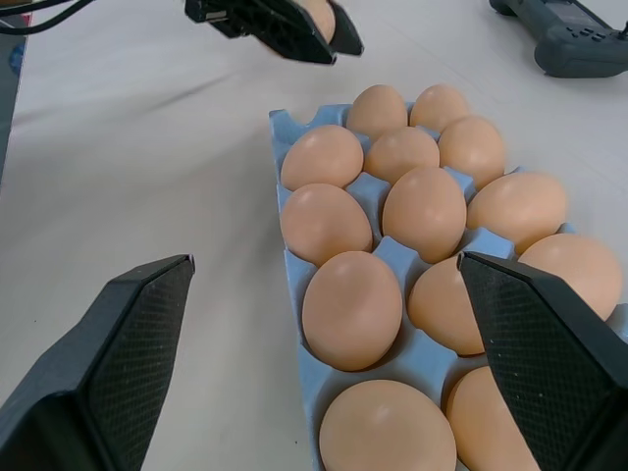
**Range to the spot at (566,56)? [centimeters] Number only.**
35.5

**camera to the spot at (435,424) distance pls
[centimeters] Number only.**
11.8

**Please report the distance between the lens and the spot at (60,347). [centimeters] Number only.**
6.1

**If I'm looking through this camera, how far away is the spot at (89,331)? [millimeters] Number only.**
63

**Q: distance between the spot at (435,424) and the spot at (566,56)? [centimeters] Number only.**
38.1

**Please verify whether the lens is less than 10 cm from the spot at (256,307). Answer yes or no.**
No.

